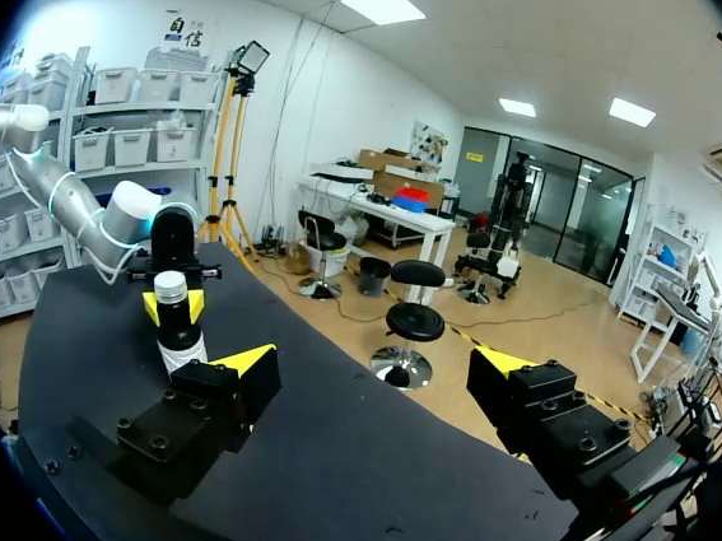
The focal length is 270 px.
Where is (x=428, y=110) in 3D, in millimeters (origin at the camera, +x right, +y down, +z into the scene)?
(1065, -2604, 3700)

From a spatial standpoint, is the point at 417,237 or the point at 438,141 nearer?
the point at 417,237

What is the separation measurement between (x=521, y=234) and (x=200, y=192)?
324.6cm

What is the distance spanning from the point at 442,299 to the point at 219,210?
2186 millimetres

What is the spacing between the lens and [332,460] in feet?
0.910

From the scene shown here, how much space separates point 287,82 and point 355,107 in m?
0.967

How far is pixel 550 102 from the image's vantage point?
96.27 inches

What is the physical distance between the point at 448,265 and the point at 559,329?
4.969 feet

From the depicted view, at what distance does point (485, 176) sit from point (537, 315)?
345.7cm

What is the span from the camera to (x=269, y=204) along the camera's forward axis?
100.39 inches

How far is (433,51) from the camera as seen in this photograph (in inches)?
89.09

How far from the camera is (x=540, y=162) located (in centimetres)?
390.7

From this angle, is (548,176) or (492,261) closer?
(492,261)

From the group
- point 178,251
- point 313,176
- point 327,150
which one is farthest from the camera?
point 327,150

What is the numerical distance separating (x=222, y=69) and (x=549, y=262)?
214.34 inches

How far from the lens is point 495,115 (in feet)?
12.870

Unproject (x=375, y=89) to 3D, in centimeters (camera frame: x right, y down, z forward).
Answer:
(14.3, -225.3, 280.3)

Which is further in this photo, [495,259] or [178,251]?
[495,259]

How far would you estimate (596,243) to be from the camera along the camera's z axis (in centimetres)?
345.9

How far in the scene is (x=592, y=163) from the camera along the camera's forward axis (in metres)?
3.163

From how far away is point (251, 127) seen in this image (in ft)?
6.694

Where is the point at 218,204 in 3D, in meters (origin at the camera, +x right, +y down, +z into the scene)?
(-1.276, -0.574, 2.097)

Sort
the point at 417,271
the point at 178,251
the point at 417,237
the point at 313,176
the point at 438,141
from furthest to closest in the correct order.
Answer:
1. the point at 438,141
2. the point at 417,237
3. the point at 313,176
4. the point at 417,271
5. the point at 178,251
